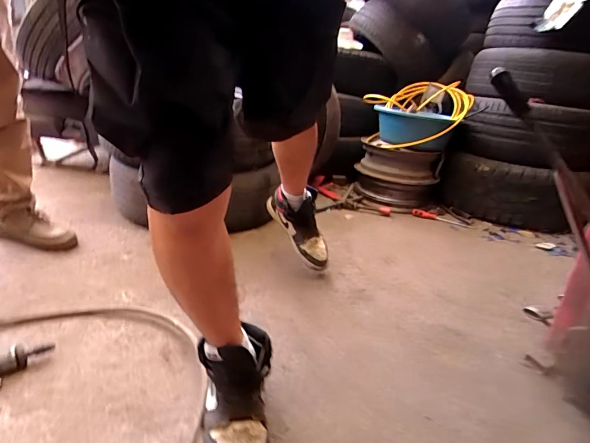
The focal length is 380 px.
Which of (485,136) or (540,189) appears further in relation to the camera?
(485,136)

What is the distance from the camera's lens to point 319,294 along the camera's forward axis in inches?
41.24

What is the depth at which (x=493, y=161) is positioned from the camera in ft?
5.153

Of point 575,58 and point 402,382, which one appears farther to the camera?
point 575,58

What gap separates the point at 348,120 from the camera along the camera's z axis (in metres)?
1.923

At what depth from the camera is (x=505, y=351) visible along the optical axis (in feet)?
2.893

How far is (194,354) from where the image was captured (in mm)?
773

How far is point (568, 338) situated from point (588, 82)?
1.194m

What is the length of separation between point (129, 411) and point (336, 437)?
0.353 meters

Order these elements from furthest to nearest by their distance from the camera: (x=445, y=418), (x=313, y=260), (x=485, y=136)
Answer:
(x=485, y=136)
(x=313, y=260)
(x=445, y=418)

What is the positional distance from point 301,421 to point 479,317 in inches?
23.92

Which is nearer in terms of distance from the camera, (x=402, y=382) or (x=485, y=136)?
(x=402, y=382)

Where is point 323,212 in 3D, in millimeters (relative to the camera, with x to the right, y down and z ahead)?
(122, -37, 1617)

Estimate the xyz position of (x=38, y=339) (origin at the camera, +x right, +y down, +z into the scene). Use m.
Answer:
(-0.519, 0.238, 0.775)

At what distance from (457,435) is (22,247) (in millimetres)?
1183

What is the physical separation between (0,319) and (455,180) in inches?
66.10

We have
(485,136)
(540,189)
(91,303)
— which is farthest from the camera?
(485,136)

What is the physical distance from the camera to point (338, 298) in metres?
1.030

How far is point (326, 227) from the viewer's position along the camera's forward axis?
1.503 meters

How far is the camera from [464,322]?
98.6 cm

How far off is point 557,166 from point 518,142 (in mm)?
177

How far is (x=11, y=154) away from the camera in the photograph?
1149 millimetres

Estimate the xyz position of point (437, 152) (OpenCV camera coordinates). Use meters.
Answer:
(0.626, -0.303, 1.685)
